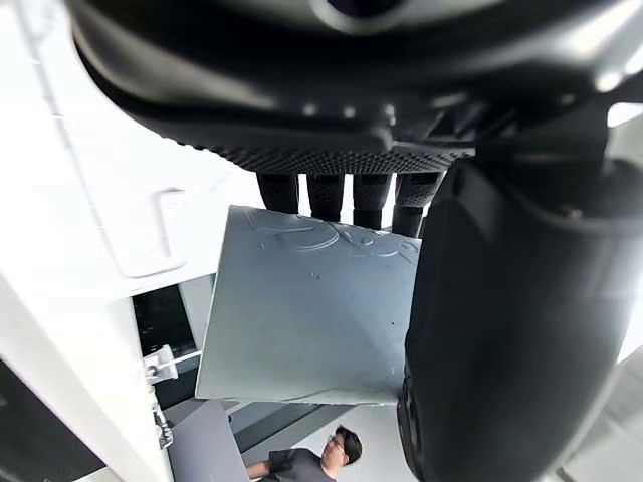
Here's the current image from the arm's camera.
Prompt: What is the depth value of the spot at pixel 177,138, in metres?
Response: 0.065 m

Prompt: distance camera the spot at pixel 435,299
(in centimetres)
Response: 6.7 cm

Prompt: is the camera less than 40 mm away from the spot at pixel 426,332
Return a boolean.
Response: false

